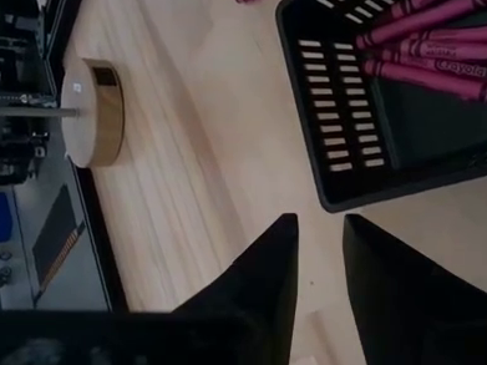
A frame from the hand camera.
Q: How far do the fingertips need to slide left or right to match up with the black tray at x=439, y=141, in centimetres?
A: right: 6.7
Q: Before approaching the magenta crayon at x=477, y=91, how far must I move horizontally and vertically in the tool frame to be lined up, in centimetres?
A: right: 7.8, up: 2.3
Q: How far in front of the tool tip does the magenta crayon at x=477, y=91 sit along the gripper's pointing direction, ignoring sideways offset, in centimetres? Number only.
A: 9.2
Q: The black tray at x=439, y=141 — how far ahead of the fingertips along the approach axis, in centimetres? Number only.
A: 10.2
